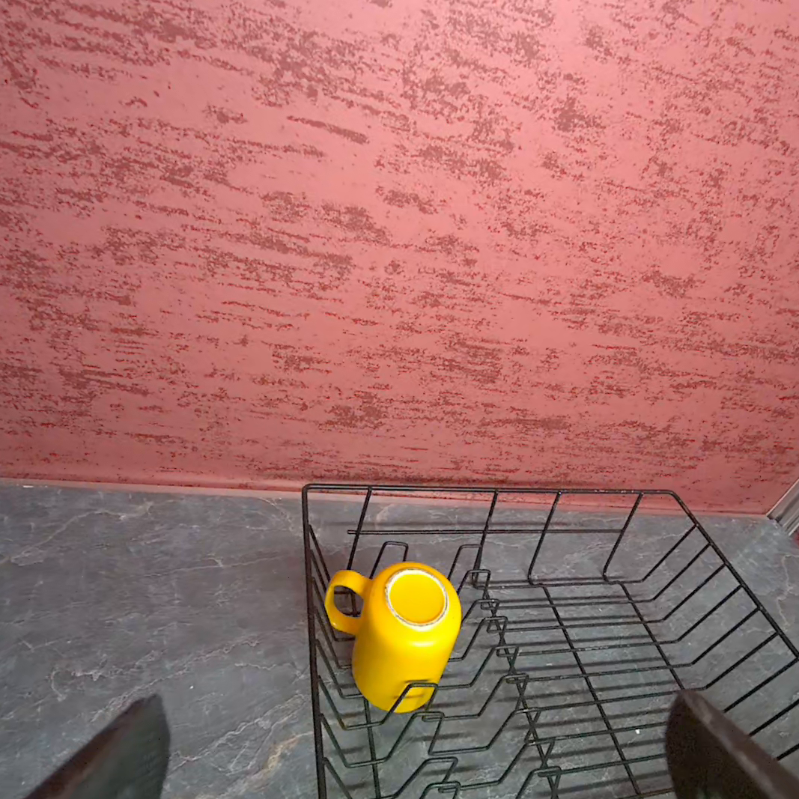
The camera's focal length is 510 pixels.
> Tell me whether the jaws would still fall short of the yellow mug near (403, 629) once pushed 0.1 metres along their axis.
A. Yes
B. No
A
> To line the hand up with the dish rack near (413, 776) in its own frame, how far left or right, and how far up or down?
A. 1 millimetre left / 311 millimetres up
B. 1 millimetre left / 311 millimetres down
B
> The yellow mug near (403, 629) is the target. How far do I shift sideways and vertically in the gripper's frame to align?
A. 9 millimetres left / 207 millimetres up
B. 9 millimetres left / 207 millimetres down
B
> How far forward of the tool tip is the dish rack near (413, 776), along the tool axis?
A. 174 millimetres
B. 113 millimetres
A
